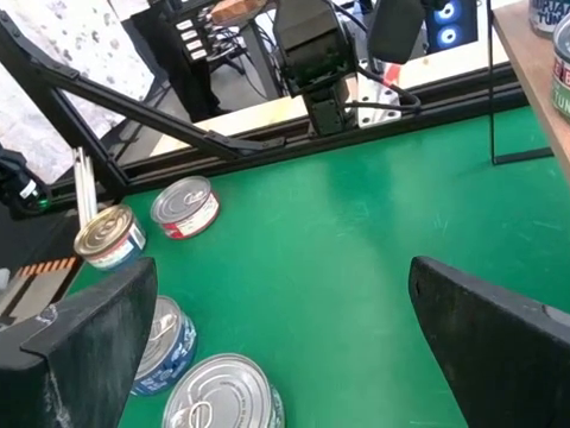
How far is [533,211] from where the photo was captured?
338mm

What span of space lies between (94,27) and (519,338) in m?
3.582

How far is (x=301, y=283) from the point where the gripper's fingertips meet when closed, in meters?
0.263

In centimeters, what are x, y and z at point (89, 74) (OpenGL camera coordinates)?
(-151.5, 108.3, -286.6)

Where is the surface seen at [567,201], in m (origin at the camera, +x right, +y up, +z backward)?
(0.231, 0.010, -0.333)

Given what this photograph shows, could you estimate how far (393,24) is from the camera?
0.785 feet

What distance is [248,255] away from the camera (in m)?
0.420

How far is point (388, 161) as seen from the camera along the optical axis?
1.475ft

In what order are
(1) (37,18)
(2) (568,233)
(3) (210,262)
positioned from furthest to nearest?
(1) (37,18) → (3) (210,262) → (2) (568,233)

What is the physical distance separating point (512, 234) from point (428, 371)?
13.7 cm

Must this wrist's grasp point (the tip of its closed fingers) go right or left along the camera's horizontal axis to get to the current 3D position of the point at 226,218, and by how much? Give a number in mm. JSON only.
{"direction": "left", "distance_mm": 76}

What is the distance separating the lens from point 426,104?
47.9 cm

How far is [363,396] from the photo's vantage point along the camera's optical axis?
0.908ft

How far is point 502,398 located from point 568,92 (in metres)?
0.155

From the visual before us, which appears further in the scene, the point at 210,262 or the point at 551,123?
the point at 210,262

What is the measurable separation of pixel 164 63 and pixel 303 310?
67.75 inches

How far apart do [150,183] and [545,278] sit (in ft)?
1.668

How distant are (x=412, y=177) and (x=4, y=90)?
2.642m

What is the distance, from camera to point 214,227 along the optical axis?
477mm

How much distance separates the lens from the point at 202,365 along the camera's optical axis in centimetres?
29.9

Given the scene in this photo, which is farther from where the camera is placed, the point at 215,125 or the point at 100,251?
the point at 215,125

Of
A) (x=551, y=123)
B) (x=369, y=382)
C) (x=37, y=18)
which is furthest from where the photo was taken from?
(x=37, y=18)

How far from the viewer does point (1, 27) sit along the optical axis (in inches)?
17.20

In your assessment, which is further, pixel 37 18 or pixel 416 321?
pixel 37 18

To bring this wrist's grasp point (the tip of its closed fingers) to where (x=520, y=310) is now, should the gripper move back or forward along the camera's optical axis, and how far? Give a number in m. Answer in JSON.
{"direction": "back", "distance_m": 0.033}

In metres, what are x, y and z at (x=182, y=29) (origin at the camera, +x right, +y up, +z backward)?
(-0.432, 0.776, -1.582)

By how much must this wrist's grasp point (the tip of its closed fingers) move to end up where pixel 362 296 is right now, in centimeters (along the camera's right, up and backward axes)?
(6.3, -5.2, -22.5)
